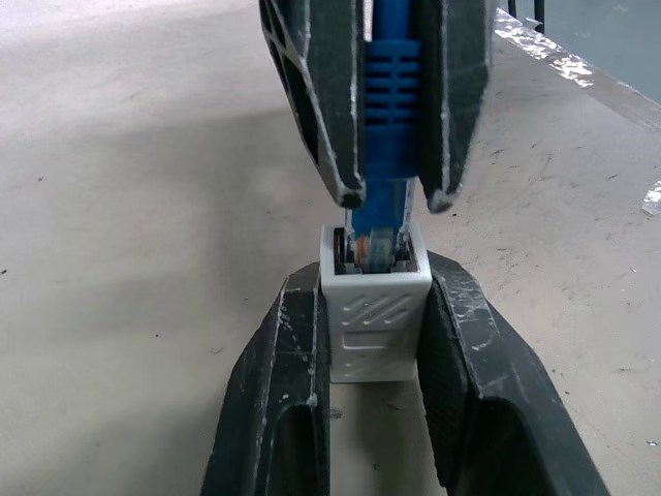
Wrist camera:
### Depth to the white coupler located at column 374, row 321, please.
around 8.2 centimeters

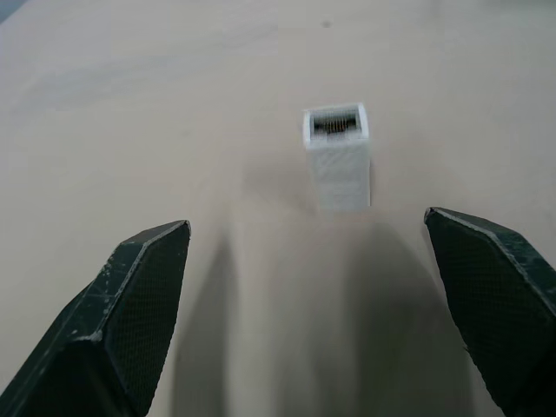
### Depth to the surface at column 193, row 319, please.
around 10.7 centimeters

